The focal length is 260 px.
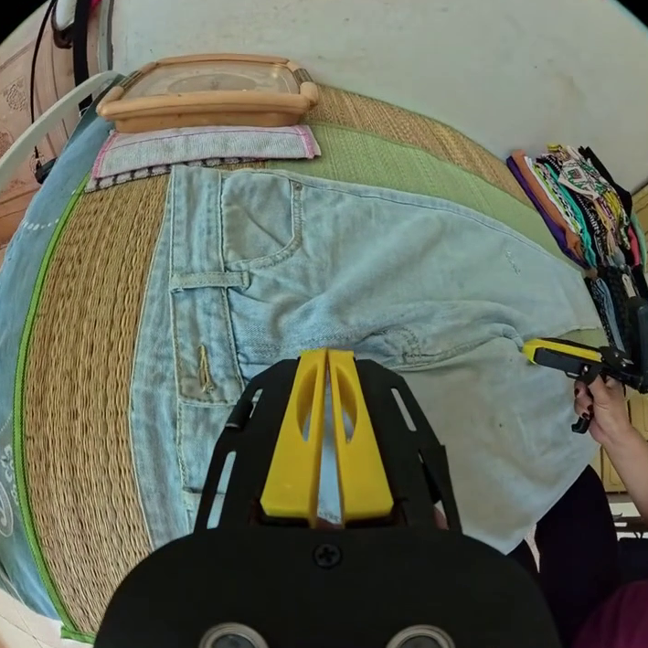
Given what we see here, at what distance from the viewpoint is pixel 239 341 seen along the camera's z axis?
29.5 cm

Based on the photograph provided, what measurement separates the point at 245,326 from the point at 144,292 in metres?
0.152

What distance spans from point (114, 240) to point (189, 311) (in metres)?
0.200

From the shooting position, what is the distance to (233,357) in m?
0.285

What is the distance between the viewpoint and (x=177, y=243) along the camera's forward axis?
0.314 metres

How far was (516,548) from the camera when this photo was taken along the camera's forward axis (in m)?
0.285

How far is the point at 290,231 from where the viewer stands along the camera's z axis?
38.2cm

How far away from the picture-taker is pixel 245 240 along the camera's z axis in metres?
0.348

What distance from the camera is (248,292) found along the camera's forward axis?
0.324 m

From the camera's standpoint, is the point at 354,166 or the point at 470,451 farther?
the point at 354,166

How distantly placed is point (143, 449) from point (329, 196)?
18.58 inches

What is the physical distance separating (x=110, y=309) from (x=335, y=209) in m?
0.385

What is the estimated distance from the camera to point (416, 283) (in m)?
0.430

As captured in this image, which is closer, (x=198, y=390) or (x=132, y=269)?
(x=198, y=390)

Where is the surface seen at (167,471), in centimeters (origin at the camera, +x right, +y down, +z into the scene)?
(-17.4, 15.4, 22.0)

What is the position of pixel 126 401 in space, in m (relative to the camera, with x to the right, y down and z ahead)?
(-0.234, 0.082, 0.241)

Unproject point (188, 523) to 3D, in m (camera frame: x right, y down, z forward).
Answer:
(-0.148, 0.205, 0.196)

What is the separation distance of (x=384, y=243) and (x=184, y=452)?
1.441 feet

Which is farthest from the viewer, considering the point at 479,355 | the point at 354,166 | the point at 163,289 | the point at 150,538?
the point at 354,166

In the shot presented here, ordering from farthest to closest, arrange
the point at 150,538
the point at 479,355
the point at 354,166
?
1. the point at 354,166
2. the point at 479,355
3. the point at 150,538

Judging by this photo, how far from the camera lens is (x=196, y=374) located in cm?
26.6

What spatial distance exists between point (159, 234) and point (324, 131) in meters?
0.511

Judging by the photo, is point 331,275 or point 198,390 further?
point 331,275
